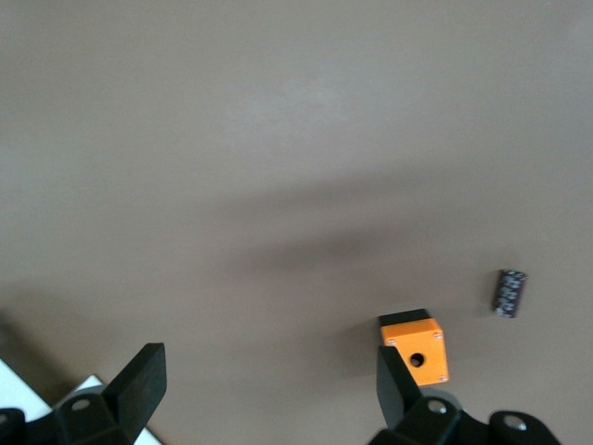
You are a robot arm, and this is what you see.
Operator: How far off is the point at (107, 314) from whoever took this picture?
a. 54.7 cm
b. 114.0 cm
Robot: a.
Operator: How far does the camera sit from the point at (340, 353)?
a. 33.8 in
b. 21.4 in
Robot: b.
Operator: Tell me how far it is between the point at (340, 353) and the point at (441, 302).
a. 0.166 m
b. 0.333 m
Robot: a.
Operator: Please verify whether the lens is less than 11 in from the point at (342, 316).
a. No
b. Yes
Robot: a.
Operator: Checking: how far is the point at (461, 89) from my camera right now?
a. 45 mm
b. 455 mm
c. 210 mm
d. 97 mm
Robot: b.
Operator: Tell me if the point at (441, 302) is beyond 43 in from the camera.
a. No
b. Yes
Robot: a.
